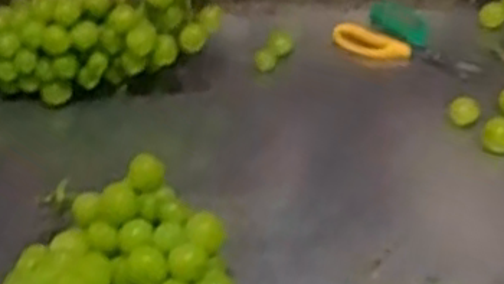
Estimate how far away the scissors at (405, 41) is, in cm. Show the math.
Edge pixels: (332, 36), (481, 69)
True span parallel to the image plane ≈ 15.2 cm
Span in pixels = sqrt((481 - 332)^2 + (69 - 36)^2) = 153 px
Focal length ≈ 880 px
Distance from the camera = focal length * true span / span in pixels = 880 * 15.2 / 153 = 87.4 cm
